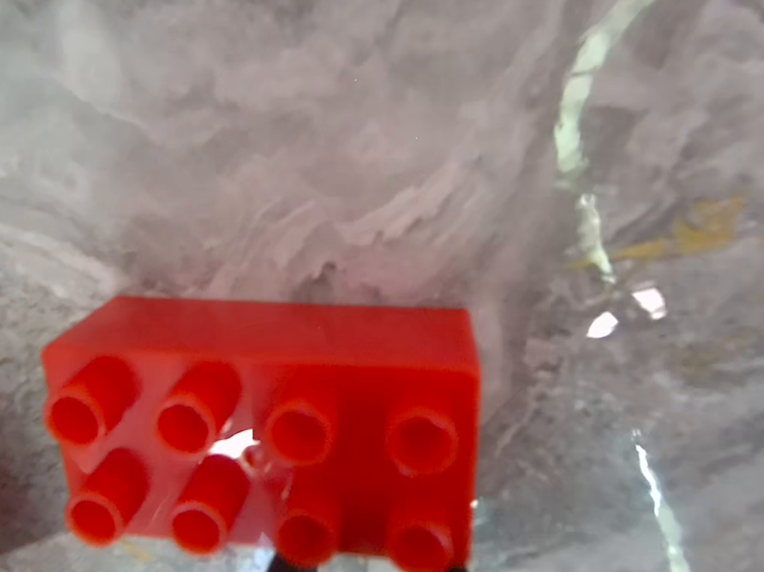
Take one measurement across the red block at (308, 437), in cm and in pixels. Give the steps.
Real size ≈ 6.0 cm
Edges: (49, 428), (475, 444)
Apparent size = √((475 - 49)² + (444 - 428)²) = 426 px
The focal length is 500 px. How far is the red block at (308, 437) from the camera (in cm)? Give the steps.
Distance = focal length × real size / apparent size = 500 × 6.0 / 426 = 7.0 cm
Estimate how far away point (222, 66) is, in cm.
7.8
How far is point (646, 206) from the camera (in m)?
0.077
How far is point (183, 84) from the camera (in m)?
0.080
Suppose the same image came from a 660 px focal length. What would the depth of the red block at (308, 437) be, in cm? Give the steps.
Distance = focal length × real size / apparent size = 660 × 6.0 / 426 = 9.3 cm
